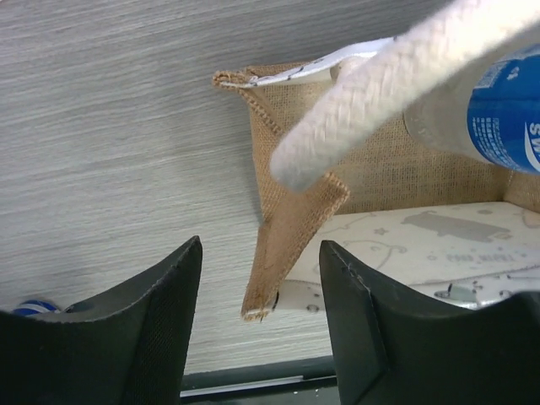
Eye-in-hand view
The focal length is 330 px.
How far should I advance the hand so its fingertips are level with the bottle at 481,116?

~58 mm

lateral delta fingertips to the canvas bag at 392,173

right: 107 mm

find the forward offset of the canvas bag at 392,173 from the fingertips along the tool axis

~115 mm

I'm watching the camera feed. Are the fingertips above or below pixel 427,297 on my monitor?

above

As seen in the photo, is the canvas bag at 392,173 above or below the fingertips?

above

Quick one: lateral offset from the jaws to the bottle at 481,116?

right: 111 mm

